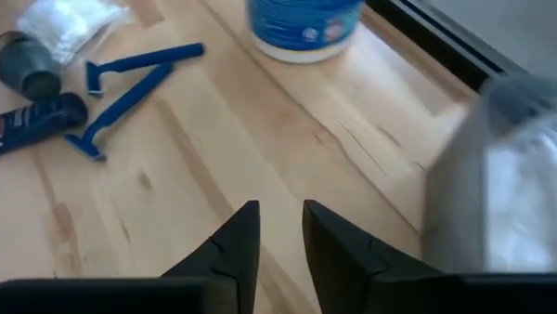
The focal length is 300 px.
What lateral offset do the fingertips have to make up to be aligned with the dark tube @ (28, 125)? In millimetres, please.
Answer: left: 200 millimetres
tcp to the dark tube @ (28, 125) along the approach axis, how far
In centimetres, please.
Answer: 14.6 centimetres
